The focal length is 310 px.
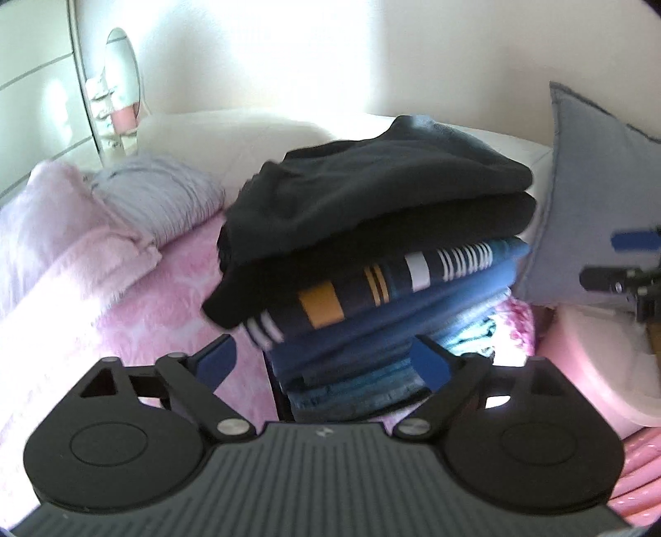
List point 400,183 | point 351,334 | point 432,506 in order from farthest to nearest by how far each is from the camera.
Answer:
point 351,334 → point 400,183 → point 432,506

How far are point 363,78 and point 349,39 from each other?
0.349 ft

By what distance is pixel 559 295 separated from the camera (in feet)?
1.48

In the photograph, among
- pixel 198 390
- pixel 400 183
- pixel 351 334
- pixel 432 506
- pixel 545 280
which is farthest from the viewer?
pixel 545 280

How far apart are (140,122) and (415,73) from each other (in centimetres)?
121.9

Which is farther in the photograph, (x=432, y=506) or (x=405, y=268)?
(x=405, y=268)

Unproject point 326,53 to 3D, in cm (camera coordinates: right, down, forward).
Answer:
(-0.1, -54.8, 61.6)

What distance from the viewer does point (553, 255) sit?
17.00 inches

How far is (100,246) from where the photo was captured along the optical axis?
1.792 feet

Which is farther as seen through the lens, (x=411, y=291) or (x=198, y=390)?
(x=411, y=291)

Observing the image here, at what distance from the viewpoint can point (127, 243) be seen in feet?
1.93

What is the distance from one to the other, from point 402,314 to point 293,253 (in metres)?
0.14

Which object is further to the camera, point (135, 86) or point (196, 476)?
point (135, 86)

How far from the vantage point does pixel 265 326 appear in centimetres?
26.4

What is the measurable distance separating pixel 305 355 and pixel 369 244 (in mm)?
148

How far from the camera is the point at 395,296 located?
285 mm

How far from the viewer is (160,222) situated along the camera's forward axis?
26.53 inches

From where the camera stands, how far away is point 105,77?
102.4cm

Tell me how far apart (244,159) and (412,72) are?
0.47 metres

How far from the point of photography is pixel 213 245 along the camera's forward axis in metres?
0.73

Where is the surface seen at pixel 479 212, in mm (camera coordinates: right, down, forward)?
(148, -61, 268)

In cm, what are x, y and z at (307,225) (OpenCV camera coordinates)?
(-1.5, -3.8, 22.9)

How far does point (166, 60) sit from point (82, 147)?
0.98 meters
